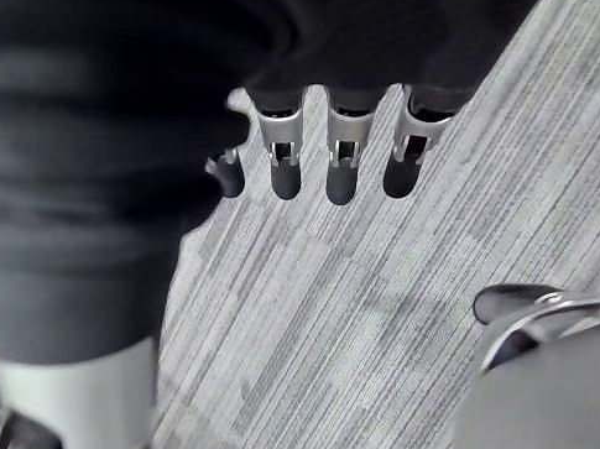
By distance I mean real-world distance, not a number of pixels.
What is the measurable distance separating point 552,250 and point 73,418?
0.61m

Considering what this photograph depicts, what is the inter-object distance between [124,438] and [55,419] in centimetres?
1.3

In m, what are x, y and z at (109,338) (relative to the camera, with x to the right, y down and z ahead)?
(-0.031, 0.018, 0.057)

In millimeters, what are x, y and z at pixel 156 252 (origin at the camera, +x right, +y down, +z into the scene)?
(-23, 5, 59)

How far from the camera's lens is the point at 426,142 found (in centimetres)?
14.5

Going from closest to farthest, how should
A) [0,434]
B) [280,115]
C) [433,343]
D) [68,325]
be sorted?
[68,325] → [280,115] → [433,343] → [0,434]

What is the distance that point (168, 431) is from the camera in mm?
701

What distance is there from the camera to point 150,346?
2.63 inches

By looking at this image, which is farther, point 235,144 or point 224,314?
point 224,314

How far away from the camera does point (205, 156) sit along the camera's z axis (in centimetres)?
6.1

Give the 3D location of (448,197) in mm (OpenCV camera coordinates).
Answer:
(225, -40, 590)

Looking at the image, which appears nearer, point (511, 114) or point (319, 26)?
point (319, 26)

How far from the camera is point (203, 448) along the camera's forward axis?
26.49 inches

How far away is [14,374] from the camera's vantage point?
5.4 centimetres

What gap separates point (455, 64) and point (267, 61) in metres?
0.05

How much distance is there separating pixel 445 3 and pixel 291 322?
611 millimetres

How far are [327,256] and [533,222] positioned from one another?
0.30 metres

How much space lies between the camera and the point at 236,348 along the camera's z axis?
676mm

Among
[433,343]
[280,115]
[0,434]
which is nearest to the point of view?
[280,115]

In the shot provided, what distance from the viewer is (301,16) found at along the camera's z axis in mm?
65

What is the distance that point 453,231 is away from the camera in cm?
58.1

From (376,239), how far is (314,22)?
0.57 metres
